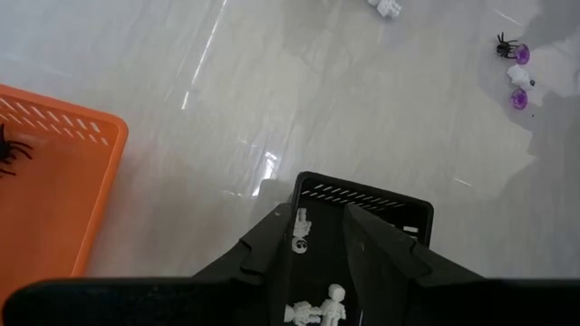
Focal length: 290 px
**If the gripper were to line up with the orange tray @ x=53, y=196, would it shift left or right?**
left

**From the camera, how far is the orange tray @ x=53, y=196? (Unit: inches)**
7.4

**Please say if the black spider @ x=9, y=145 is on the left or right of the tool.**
left

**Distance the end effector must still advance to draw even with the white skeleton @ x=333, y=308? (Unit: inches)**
3.3

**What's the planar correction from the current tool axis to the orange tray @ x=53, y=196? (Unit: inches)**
left 6.5, down 1.1

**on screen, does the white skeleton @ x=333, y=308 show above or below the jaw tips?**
below

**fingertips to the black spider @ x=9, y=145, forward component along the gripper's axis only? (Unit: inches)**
3.0

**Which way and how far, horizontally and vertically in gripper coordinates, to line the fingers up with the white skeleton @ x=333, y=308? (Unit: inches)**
right 0.9, down 5.1

